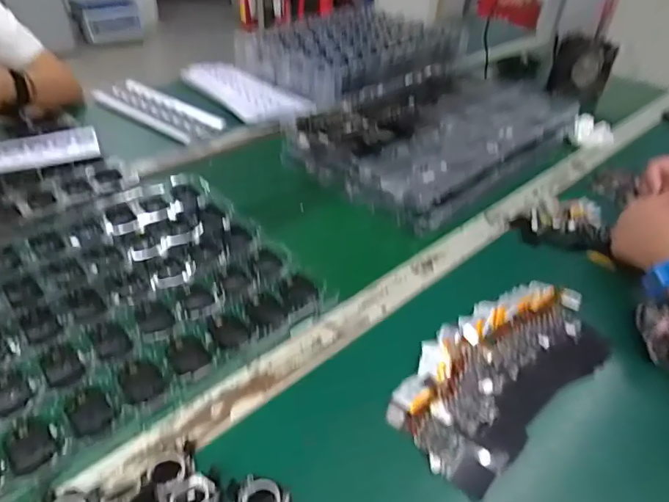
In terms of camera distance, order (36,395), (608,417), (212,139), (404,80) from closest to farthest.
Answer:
(36,395) < (608,417) < (212,139) < (404,80)

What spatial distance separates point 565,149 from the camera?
87.7 cm

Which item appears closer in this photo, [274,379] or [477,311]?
[274,379]

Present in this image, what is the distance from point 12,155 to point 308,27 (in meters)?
0.755

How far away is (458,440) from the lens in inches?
15.80

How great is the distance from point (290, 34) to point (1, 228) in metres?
0.781

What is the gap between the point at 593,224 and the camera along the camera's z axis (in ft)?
2.221

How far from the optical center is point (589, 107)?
111.2 cm

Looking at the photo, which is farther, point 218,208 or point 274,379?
point 218,208

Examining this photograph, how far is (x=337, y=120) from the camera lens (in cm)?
74.3

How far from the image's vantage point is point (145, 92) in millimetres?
950

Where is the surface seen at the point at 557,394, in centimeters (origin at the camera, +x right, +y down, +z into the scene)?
(22.5, 14.4, 47.3)

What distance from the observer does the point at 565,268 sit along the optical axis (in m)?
0.602

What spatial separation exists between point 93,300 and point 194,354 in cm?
14.1

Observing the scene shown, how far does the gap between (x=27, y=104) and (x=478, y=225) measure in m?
0.766

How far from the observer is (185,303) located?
505mm

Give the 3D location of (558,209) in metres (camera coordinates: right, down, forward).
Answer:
(0.332, -0.061, 0.698)

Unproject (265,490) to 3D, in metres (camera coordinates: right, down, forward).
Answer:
(-0.053, 0.183, 0.361)

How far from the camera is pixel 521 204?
2.357ft

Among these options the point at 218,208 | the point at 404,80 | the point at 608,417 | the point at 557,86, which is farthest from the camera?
the point at 557,86

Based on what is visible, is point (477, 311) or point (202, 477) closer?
point (202, 477)

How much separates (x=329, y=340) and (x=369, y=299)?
7.4 centimetres

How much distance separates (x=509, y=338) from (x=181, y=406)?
0.333 metres
